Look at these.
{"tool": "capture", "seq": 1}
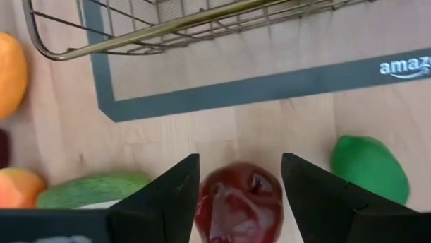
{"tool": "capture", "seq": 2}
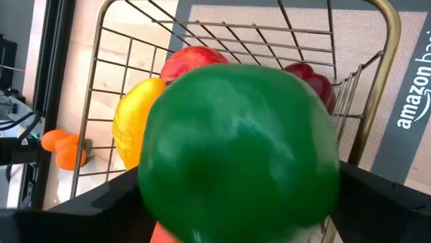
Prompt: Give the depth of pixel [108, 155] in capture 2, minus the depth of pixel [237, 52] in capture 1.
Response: 165mm

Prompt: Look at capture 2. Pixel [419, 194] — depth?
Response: 64mm

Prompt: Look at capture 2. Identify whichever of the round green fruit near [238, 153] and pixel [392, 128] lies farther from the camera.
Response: pixel [392, 128]

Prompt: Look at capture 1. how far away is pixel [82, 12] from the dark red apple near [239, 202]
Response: 286mm

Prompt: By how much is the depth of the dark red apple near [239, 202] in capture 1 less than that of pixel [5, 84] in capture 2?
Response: 2439mm

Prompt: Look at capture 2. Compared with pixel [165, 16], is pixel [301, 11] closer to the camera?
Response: yep

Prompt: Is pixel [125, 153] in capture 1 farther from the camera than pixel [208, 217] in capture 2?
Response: yep

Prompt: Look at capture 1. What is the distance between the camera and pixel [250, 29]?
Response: 224mm

